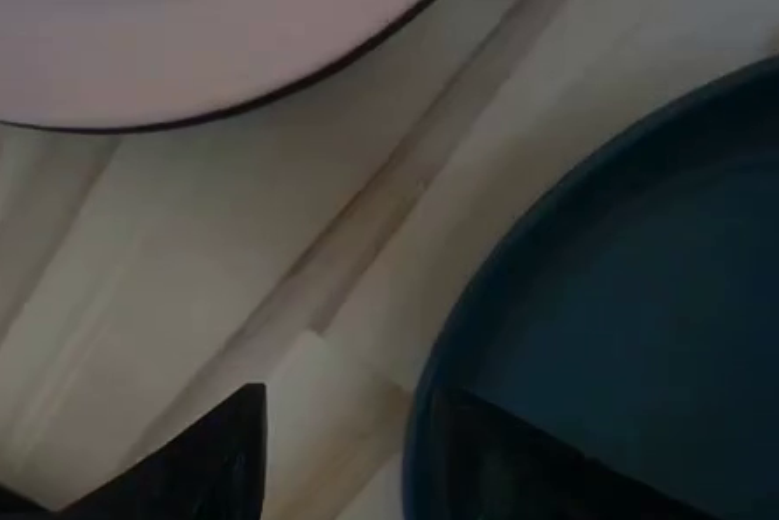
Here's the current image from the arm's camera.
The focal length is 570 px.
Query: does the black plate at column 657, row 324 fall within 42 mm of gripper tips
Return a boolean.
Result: False
